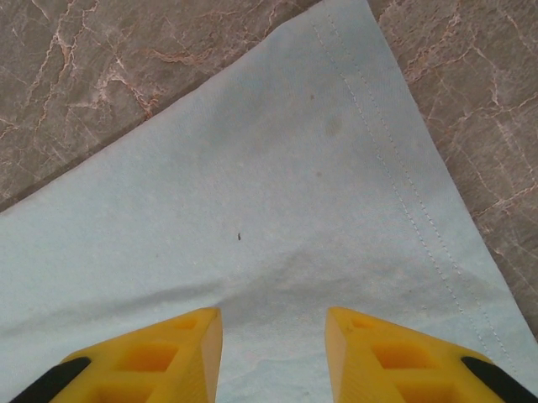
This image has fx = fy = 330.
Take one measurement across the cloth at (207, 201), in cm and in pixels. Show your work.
Physical size ≈ 22.3 cm
Edges: (18, 203), (460, 199)
Size in pixels = √((460 − 18)² + (203 − 199)²) = 442 px
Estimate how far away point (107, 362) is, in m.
0.063
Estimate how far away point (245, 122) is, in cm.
14.9
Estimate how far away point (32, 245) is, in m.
0.181
